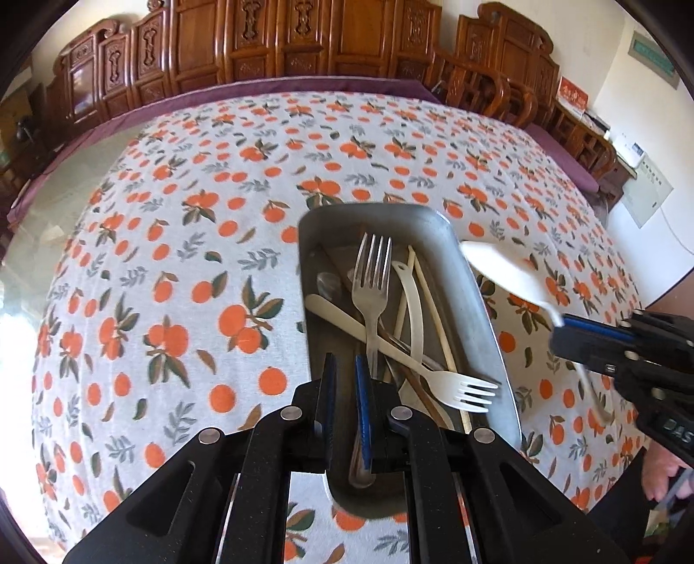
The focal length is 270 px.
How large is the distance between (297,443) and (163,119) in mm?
663

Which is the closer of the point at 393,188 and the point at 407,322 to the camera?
the point at 407,322

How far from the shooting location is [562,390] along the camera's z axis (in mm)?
194

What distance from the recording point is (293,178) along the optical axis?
289 millimetres

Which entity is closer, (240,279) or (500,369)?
(500,369)

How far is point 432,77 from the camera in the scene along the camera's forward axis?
0.844m

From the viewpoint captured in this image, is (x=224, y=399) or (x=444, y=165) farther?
(x=444, y=165)

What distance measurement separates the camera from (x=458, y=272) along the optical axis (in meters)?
0.196

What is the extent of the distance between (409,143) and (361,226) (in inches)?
9.72

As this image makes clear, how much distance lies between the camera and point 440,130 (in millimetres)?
412

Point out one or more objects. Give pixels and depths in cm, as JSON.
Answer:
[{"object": "metal fork", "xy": [372, 277], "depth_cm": 19.5}, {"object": "orange-print cloth", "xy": [173, 260], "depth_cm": 22.0}, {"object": "grey tray", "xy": [476, 299], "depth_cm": 17.3}, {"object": "white plastic fork", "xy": [451, 386], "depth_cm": 16.5}]

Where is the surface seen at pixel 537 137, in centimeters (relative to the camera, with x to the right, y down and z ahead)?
(84.0, -69.5, 79.5)

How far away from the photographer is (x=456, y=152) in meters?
0.374

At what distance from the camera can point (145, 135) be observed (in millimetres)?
350

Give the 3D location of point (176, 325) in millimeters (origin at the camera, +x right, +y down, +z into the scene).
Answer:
(-143, 25, 191)

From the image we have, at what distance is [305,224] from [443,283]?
4.97 inches

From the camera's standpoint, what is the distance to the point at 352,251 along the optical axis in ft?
0.783

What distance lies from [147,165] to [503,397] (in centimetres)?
52.0
